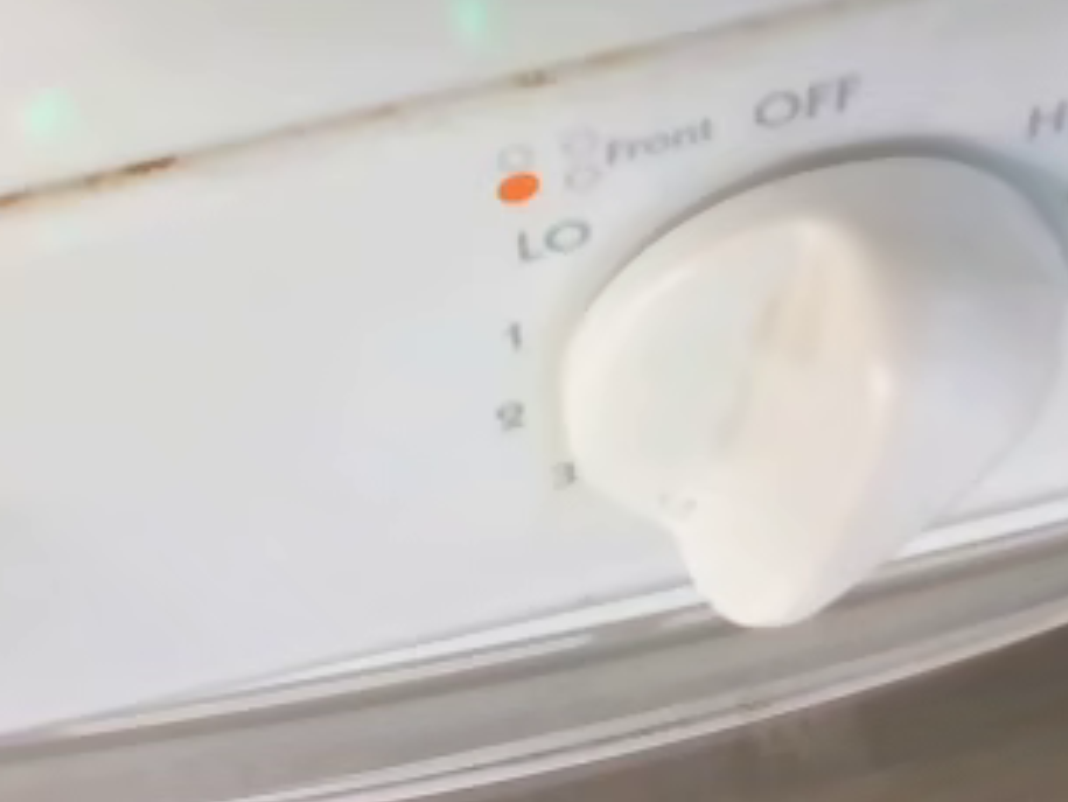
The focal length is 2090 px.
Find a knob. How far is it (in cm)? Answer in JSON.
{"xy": [807, 379], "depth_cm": 18.8}
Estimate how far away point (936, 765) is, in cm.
107.4
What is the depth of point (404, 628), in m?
0.245
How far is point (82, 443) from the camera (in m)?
0.202
